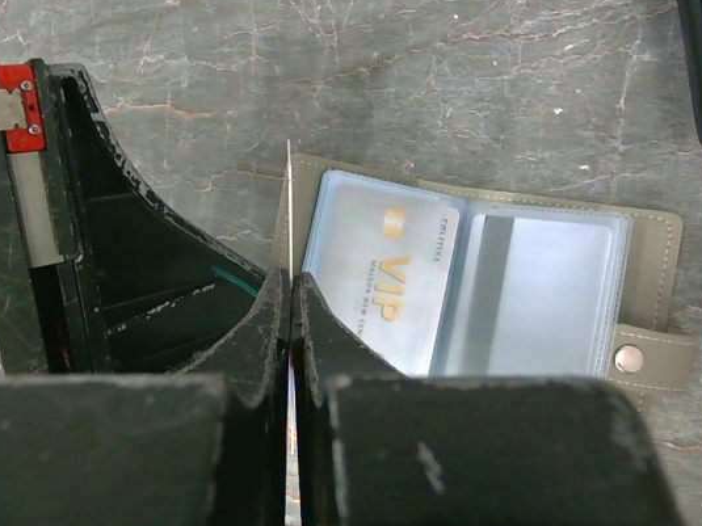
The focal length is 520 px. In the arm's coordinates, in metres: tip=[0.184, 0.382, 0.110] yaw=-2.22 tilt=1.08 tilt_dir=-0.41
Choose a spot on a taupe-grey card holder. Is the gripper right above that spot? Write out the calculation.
Taupe-grey card holder: at (651, 360)
Going straight down, the gripper lands at: (358, 288)
Gap right in the image ≈ 0.103 m
Gap up in the image ≈ -0.028 m
Image right, in the arm's axes = (cos(yaw), sin(yaw)) = (cos(-2.22), sin(-2.22)) = (-0.605, -0.797)
Image up, in the arm's axes = (-sin(yaw), cos(yaw)) = (0.797, -0.605)
Move = gap right × image right + gap up × image up = 0.103 × (-0.605, -0.797) + (-0.028) × (0.797, -0.605) = (-0.085, -0.065) m
Goal = tip + move = (0.184, 0.382) + (-0.085, -0.065) = (0.099, 0.317) m
Length of the move = √((-0.085)² + (-0.065)²) = 0.107 m
Lined up (within 0.02 m)? 0.107 ≥ 0.02, so no
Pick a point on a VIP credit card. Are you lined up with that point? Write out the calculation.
VIP credit card: at (381, 248)
Going straight down, the gripper lands at: (358, 288)
Gap right in the image ≈ 0.009 m
Gap up in the image ≈ 0.016 m
Image right, in the arm's axes = (cos(yaw), sin(yaw)) = (cos(-2.22), sin(-2.22)) = (-0.605, -0.797)
Image up, in the arm's axes = (-sin(yaw), cos(yaw)) = (0.797, -0.605)
Move = gap right × image right + gap up × image up = 0.009 × (-0.605, -0.797) + 0.016 × (0.797, -0.605) = (0.007, -0.017) m
Goal = tip + move = (0.184, 0.382) + (0.007, -0.017) = (0.191, 0.365) m
Length of the move = √(0.007² + (-0.017)²) = 0.018 m
Lined up (within 0.02 m)? 0.018 < 0.02, so yes
